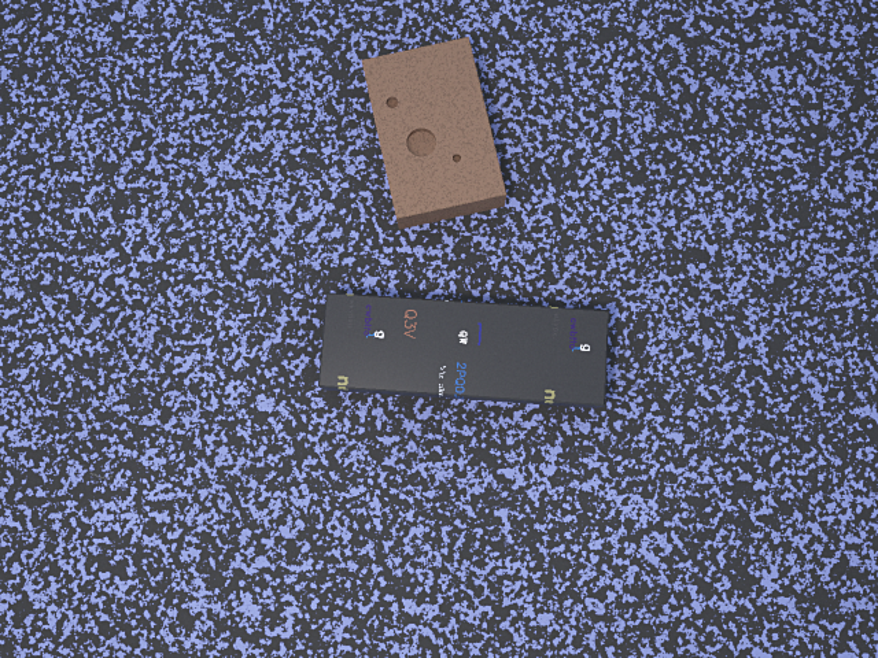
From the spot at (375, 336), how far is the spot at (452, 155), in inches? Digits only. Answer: 3.8
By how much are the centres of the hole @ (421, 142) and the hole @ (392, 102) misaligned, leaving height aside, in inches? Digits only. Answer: 1.0
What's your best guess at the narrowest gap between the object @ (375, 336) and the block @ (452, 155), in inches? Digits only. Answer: 1.5
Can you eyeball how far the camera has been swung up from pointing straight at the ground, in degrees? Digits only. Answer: 8
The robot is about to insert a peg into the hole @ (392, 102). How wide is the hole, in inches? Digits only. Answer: 0.2
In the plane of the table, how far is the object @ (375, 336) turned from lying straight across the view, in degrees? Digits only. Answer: 4
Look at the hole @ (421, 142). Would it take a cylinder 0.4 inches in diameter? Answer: Yes.
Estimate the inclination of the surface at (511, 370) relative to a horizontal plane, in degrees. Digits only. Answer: 0
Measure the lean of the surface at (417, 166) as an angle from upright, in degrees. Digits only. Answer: 90
